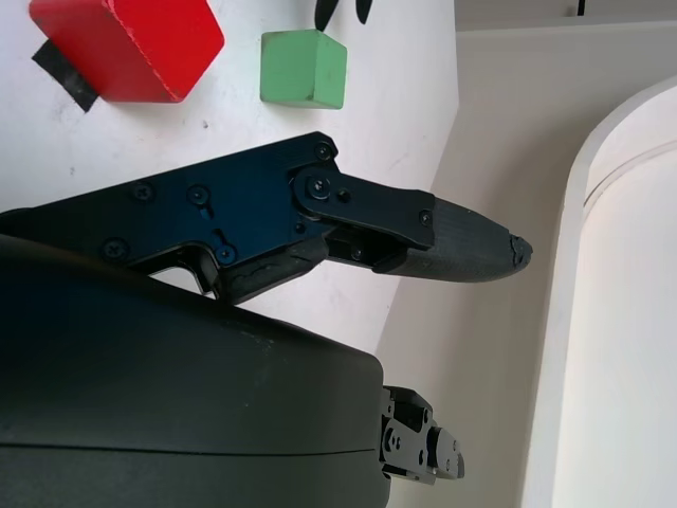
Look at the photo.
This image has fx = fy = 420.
hey which is further back, the spot at pixel column 621, row 121 or the spot at pixel column 583, row 101 the spot at pixel column 583, row 101
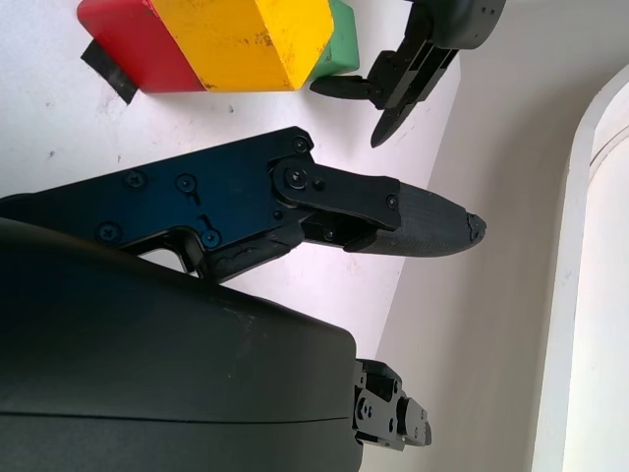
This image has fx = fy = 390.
hey which is further back, the spot at pixel column 415, row 25 or the spot at pixel column 521, row 174 the spot at pixel column 521, row 174
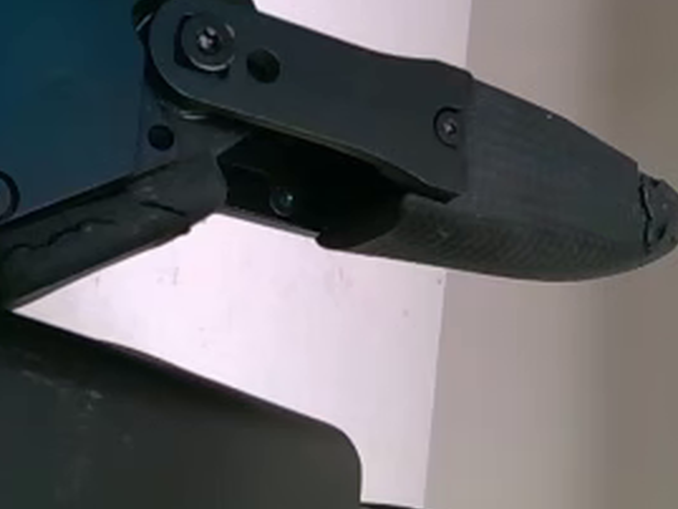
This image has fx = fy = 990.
hey which is further back, the spot at pixel column 656, row 507 or the spot at pixel column 64, row 187 the spot at pixel column 656, row 507
